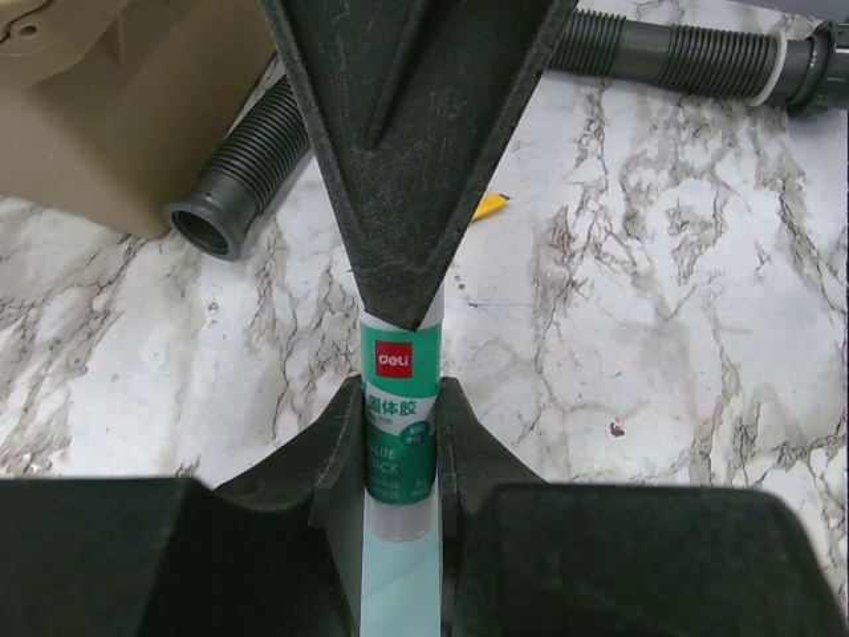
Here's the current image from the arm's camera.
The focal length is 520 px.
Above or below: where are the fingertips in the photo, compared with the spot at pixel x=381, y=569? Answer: above
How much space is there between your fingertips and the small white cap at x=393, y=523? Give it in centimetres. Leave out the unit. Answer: 3.6
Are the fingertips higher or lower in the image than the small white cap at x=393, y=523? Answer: higher
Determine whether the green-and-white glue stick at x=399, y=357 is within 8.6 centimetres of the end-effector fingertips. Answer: yes
